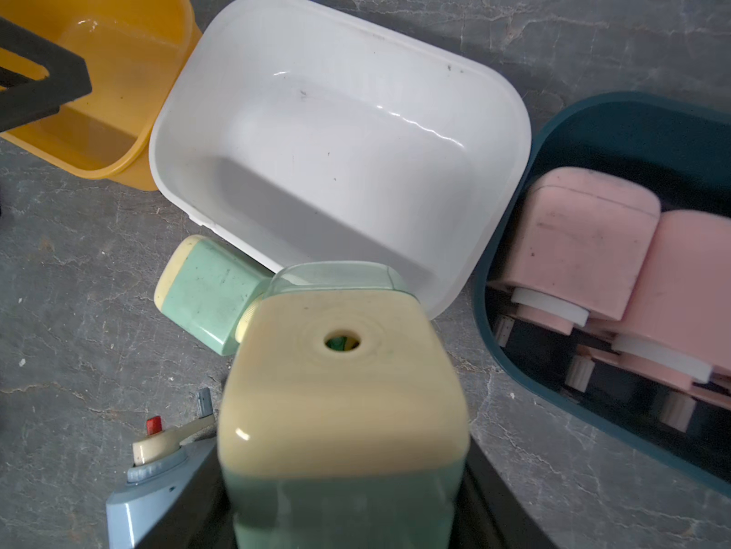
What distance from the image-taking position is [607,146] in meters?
0.212

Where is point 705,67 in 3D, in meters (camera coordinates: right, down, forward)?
(0.249, -0.142, 0.241)

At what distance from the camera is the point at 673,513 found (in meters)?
0.217

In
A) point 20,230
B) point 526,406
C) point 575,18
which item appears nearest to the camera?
point 526,406

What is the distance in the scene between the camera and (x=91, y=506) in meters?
0.263

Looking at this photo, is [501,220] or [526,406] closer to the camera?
[501,220]

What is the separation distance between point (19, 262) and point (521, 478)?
0.505 meters

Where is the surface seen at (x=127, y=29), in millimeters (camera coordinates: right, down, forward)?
(-259, -248, 307)

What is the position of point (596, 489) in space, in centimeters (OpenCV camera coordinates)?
(15.5, 13.5, 22.3)

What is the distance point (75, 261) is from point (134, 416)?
159mm

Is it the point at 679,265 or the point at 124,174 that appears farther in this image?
the point at 124,174

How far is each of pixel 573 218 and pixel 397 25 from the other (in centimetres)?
22.5

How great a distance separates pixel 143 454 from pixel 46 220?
0.922 feet

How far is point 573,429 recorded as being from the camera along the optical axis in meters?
0.228

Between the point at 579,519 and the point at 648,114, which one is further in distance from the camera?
the point at 579,519

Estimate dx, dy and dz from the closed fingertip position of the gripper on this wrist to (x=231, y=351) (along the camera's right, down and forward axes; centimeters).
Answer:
(-8.0, -0.2, 9.6)

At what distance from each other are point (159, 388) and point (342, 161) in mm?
251

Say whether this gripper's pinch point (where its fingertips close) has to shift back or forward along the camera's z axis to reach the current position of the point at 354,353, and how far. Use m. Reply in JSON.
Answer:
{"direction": "back", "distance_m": 0.033}

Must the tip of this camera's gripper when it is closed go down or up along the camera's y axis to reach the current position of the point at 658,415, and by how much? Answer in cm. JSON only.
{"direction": "down", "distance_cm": 3.4}

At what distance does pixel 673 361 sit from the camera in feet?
0.518

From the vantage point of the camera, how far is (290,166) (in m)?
0.268

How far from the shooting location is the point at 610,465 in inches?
8.80

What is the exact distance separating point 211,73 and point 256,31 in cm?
5.1

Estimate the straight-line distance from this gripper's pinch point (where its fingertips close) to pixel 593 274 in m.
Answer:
0.144

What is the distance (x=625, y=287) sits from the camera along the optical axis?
16.0 centimetres

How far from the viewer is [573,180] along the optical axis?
0.166 m

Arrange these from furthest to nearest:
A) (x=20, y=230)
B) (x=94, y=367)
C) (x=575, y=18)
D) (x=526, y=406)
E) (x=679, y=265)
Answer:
1. (x=20, y=230)
2. (x=94, y=367)
3. (x=575, y=18)
4. (x=526, y=406)
5. (x=679, y=265)
